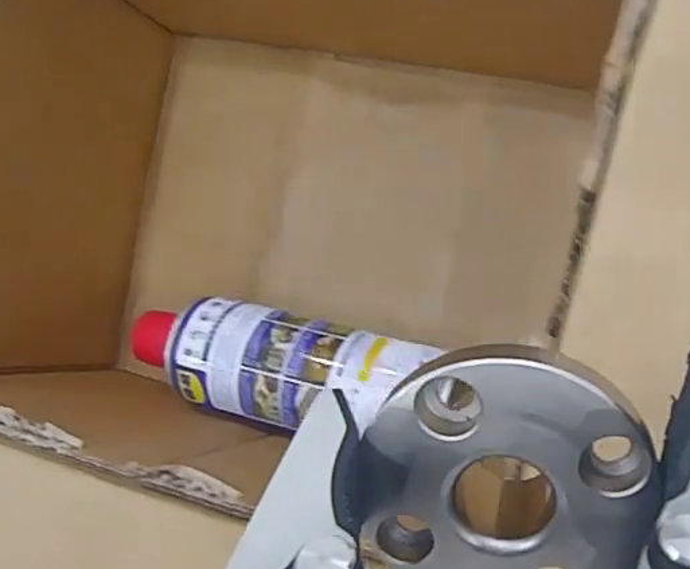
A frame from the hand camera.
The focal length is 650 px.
more distant of the round metal flange near (505, 519) / point (190, 143) = point (190, 143)
depth of point (166, 249) (centimetres) = 45.0
point (151, 22) observed depth (centimetres) = 43.9
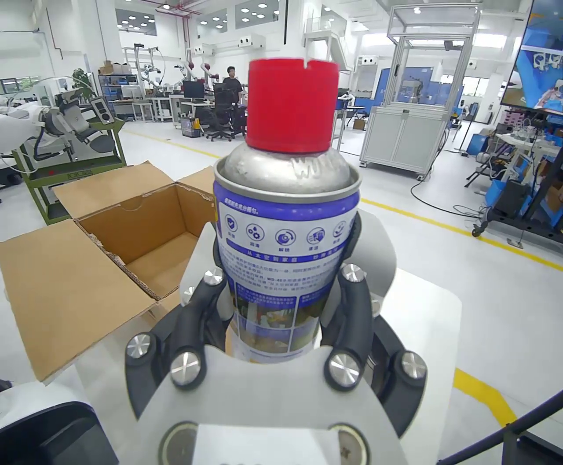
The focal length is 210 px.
more distant of the can near (286, 220) / the box near (145, 233) = box
depth of point (481, 197) (centimetres) = 247.5
point (185, 30) observed depth (centimetres) = 617.9
